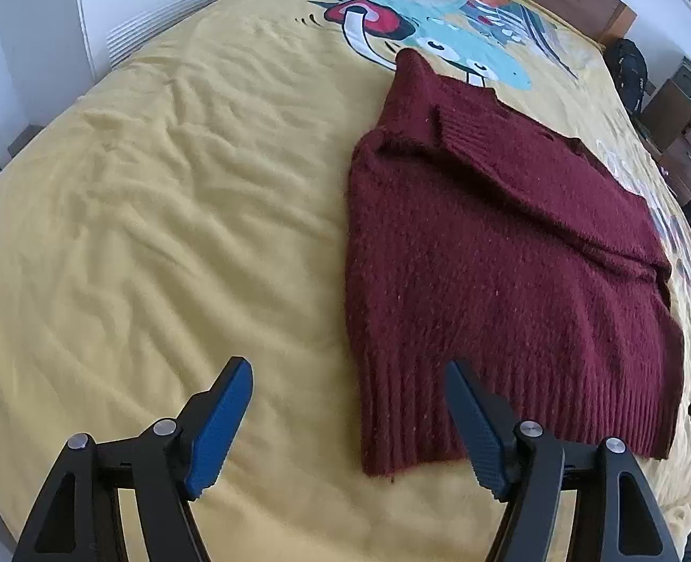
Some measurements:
the spot at (374, 229) vs the spot at (313, 389), which is further away
Options: the spot at (374, 229) | the spot at (313, 389)
Answer: the spot at (374, 229)
How far does the spot at (392, 271) lie from the point of view of this shot?
Options: 22.4 centimetres | 11.9 centimetres
Answer: 22.4 centimetres
I need the actual distance from the spot at (89, 327) to the spot at (309, 335), not the on-screen one.
Options: 26.9 centimetres | 15.9 centimetres
Answer: 15.9 centimetres
the depth at the spot at (309, 335)?
Options: 20.4 centimetres | 70.3 centimetres | 37.9 centimetres | 130.4 centimetres
Answer: 20.4 centimetres
Tell me the distance from the camera to the spot at (89, 327).
Options: 33.2 centimetres | 17.4 centimetres
Answer: 17.4 centimetres
